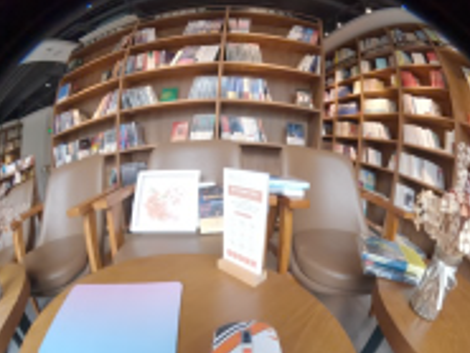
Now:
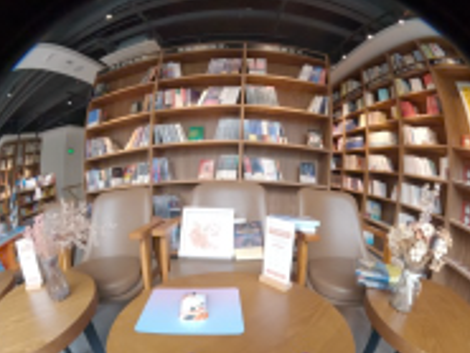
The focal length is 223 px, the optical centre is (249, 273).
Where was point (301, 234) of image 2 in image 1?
[283, 199]
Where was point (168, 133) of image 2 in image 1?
[138, 97]
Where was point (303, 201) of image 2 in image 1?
[288, 160]
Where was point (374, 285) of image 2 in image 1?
[387, 275]
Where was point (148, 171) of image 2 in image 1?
[115, 138]
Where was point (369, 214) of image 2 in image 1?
[362, 183]
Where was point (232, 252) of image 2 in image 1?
[196, 224]
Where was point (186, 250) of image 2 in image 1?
[141, 223]
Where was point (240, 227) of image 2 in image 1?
[206, 191]
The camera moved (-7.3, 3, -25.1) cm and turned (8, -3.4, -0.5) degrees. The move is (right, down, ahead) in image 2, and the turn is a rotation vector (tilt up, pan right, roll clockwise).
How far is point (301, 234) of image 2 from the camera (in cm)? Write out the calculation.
Match in image 1: (283, 199)
Lens distortion: small
Without the rotation = (283, 199) rotated by (-8, 3.4, 0.5) degrees = (296, 232)
Parallax in x = 296 - 301 = -5 px, too small to triangulate
Depth ≈ 96.2 cm
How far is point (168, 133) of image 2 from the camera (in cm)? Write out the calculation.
Match in image 1: (138, 97)
Lens distortion: too large to triangulate
Depth ≈ 164.5 cm
